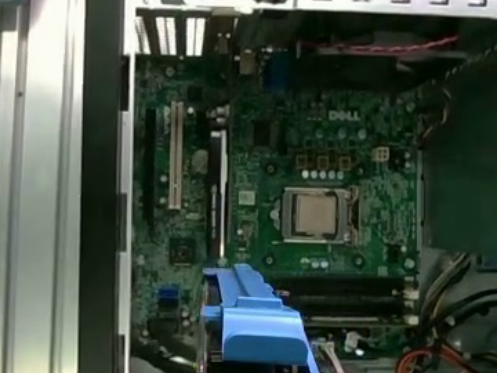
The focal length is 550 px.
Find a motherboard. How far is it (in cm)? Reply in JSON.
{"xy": [287, 177], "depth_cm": 45.2}
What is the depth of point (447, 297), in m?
0.46
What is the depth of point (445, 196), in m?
0.43
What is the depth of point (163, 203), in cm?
44.4
